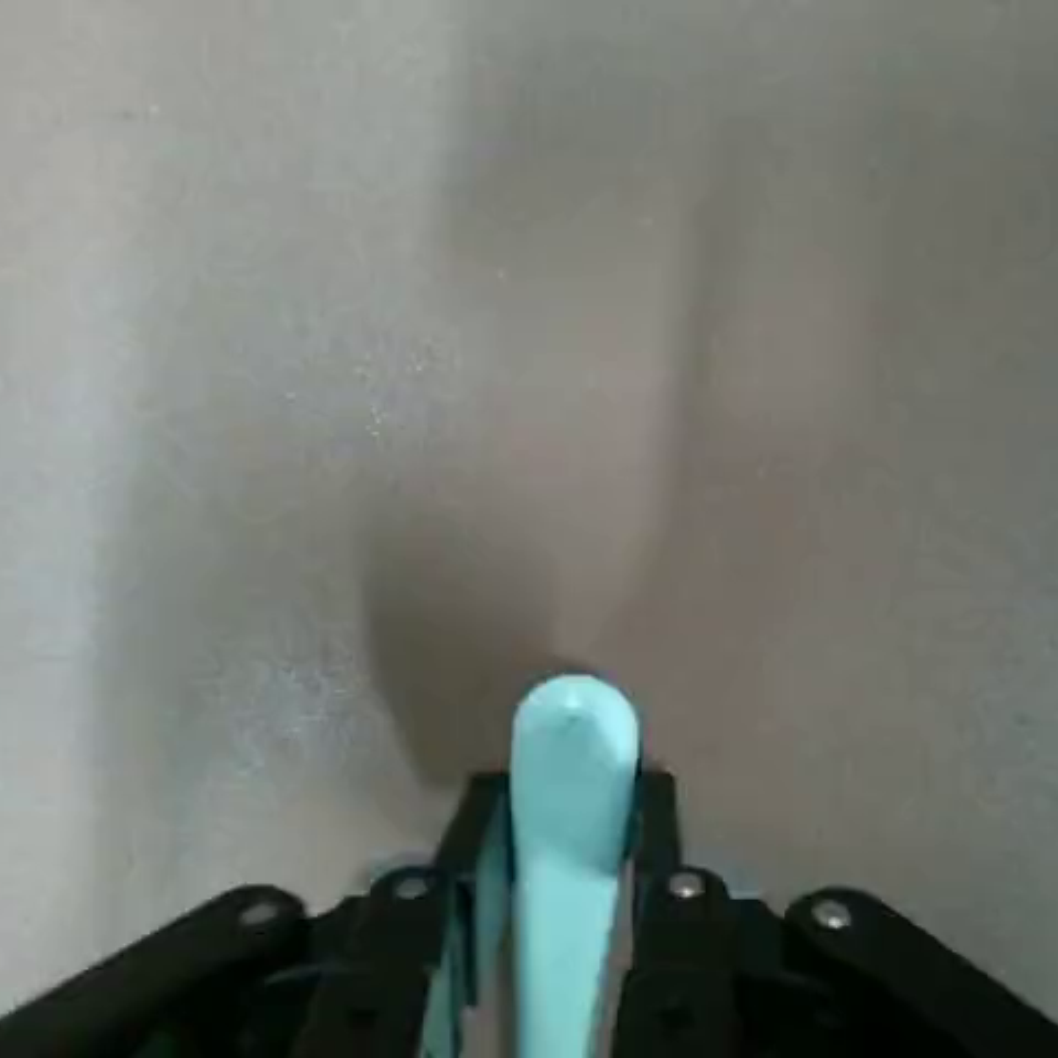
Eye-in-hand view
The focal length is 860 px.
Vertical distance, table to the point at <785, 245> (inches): 0.0
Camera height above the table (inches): 5.5
